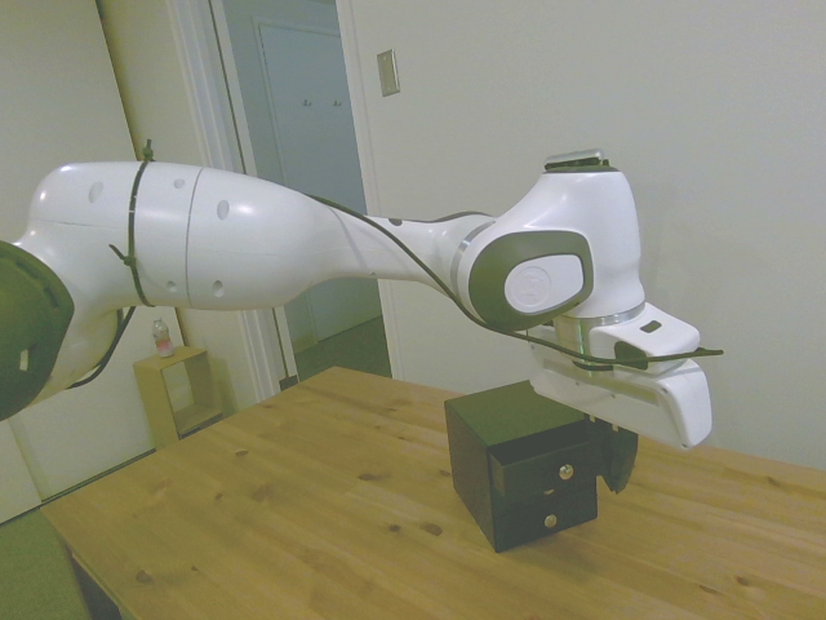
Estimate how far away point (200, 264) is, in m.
0.35
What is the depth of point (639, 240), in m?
0.45
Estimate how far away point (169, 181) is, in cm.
34.9
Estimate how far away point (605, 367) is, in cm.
48.4
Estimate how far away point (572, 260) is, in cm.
41.7
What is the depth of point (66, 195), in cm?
33.2
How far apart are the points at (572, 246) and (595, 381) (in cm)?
16.8
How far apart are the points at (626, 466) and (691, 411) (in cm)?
13.3
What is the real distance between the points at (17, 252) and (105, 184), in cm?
6.7
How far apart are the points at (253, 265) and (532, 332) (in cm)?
34.7
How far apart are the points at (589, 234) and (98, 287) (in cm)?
37.5
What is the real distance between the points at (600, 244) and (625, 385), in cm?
14.2
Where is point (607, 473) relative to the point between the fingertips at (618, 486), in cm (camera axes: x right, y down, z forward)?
-1.6, -1.7, -0.8
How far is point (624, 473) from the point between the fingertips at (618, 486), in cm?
3.2
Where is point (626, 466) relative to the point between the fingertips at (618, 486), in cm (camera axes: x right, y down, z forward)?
-0.2, -2.9, -2.4
